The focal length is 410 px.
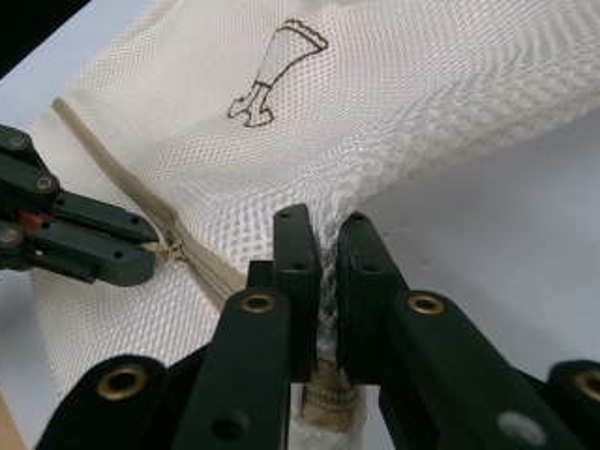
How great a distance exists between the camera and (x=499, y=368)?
0.058m

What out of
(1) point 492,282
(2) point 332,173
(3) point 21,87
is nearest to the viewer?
(2) point 332,173

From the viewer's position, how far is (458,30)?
0.622 feet

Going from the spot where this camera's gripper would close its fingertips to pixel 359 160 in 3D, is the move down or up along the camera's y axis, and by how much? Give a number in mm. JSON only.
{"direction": "up", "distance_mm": 27}

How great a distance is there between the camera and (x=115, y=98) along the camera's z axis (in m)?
0.298

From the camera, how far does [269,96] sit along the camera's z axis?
243 mm

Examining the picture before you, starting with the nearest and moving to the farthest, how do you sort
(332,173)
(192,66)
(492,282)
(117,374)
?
(117,374) → (332,173) → (492,282) → (192,66)

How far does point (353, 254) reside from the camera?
0.278 feet

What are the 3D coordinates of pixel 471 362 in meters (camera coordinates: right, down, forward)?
(0.024, 0.020, 0.058)

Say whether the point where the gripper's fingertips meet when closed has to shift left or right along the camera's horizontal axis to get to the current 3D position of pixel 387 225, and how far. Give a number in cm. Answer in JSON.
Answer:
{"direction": "right", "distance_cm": 3.7}

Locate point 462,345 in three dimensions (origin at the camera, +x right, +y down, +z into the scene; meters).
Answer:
(0.024, 0.018, 0.062)

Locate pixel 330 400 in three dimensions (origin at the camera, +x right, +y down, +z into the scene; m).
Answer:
(0.007, 0.038, 0.089)

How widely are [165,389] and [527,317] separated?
15.0 cm

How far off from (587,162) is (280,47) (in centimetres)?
17.7

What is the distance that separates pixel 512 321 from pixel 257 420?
0.142 m

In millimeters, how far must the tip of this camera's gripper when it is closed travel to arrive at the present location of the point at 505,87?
79

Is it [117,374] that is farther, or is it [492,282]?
[492,282]

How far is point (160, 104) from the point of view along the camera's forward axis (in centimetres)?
27.9

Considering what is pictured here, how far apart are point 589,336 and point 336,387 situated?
0.379 ft

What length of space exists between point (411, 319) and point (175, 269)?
0.439 ft

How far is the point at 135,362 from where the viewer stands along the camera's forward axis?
59mm

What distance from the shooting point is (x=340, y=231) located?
10.0cm

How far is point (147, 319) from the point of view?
0.176m

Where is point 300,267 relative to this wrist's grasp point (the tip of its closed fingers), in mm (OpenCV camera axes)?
(-4, 0, -30)

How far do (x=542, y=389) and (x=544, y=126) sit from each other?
4.06 inches

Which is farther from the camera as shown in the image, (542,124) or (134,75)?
(134,75)
